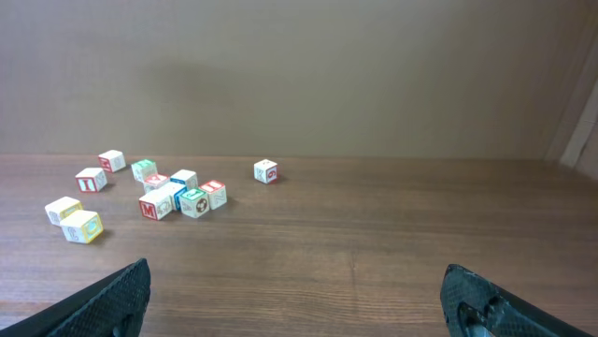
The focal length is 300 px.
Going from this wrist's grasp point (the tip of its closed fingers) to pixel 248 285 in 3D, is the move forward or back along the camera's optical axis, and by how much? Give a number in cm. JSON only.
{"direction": "forward", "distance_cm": 23.1}

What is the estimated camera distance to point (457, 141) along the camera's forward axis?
626 mm

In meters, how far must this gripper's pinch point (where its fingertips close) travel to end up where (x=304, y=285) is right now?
0.25

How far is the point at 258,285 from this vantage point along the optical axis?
1.066 feet

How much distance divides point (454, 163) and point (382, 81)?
0.22 meters

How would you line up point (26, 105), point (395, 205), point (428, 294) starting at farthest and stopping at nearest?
point (26, 105)
point (395, 205)
point (428, 294)

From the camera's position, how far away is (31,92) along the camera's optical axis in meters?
0.59

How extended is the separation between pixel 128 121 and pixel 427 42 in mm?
599

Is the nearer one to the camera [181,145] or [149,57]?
[149,57]

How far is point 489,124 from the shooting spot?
23.94 inches

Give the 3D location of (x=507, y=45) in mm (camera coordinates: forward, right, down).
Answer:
(546, 385, -222)

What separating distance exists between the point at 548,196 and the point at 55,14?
0.90 meters

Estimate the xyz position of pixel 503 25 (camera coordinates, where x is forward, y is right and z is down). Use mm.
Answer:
(533, 368, -251)

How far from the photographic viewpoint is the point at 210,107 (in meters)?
0.60

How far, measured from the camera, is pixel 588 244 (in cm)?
39.0

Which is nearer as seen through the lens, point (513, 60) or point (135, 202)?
point (135, 202)

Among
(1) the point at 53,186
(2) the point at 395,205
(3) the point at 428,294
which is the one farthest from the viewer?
(1) the point at 53,186

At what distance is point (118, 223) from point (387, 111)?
50.3 cm

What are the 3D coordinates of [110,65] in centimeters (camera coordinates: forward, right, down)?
(56.7, -35.0, -19.1)

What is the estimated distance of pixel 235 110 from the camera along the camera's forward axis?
604 mm

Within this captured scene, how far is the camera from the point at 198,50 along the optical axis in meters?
0.56

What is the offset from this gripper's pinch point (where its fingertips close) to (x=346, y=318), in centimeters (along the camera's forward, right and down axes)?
(19.5, 4.8, 11.0)

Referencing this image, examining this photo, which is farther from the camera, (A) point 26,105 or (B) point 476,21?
(A) point 26,105

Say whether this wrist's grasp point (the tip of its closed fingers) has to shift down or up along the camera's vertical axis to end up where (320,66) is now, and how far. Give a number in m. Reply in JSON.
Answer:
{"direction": "up", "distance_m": 0.222}

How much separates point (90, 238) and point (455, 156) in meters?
0.66

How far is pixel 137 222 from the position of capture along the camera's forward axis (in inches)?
16.76

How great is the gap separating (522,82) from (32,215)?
2.820 feet
